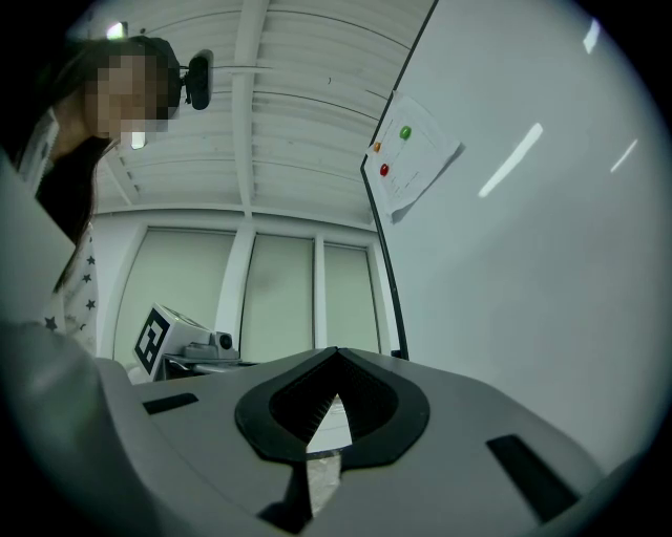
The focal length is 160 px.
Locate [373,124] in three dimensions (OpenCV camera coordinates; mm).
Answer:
(360, -1420, 1225)

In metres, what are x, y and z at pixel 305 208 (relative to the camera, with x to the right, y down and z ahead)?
(-0.417, -0.794, 1.998)

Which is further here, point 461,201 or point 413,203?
point 413,203

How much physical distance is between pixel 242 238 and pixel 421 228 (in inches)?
80.40

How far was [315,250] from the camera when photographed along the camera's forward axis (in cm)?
207.8

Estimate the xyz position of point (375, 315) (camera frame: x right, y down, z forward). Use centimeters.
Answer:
(52.4, 63.6, 207.2)

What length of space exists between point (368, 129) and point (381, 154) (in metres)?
1.481

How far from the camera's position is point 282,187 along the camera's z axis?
1.802m

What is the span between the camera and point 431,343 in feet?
0.560

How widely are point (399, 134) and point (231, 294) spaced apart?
1.801 m

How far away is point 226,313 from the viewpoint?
137.0 cm

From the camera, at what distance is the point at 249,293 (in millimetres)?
1671

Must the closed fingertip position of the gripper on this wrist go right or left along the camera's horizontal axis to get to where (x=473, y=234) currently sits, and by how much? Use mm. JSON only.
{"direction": "right", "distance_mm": 144}

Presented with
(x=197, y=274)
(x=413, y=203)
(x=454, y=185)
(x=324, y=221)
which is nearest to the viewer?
(x=454, y=185)

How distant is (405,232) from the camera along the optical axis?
24.1 cm

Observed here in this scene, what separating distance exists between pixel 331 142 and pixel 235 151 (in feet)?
3.150

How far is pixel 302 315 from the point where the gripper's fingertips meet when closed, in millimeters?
1766

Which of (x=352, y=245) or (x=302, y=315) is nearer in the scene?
(x=302, y=315)

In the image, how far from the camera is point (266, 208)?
1.820 metres

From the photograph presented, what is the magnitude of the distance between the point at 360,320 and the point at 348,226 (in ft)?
4.275

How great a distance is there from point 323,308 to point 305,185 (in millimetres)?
1517

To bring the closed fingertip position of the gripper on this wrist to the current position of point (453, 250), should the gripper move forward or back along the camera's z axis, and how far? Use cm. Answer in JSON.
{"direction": "forward", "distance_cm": 4.7}

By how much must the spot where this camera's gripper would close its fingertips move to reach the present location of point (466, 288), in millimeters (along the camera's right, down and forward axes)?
(139, -32, 28)

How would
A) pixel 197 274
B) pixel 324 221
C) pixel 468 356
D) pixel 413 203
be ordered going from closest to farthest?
1. pixel 468 356
2. pixel 413 203
3. pixel 197 274
4. pixel 324 221

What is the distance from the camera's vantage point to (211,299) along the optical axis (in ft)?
4.928

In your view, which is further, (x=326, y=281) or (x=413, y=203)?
(x=326, y=281)

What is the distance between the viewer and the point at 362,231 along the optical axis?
2.370 metres
